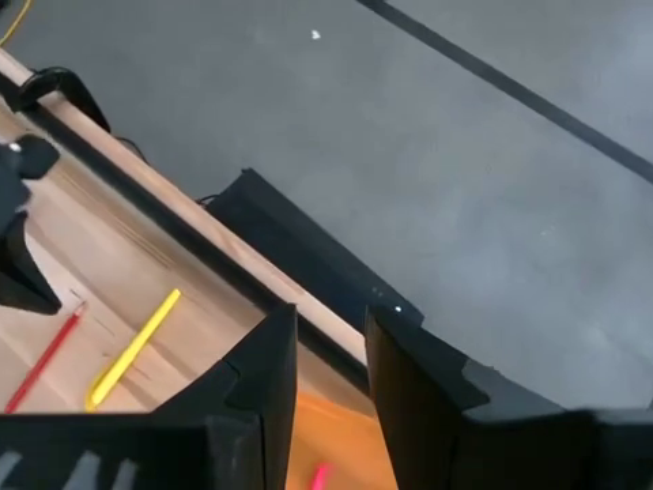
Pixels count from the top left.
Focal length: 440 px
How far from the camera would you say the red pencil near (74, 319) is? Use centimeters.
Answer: 44.3cm.
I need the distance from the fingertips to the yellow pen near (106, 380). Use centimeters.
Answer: 38.3cm.
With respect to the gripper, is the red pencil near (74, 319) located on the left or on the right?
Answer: Left.
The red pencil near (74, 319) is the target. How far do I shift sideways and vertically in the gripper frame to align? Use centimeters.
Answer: Left 23.4cm, down 17.0cm.
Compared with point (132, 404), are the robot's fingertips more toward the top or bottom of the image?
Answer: Top.
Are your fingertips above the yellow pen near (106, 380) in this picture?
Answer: Yes.
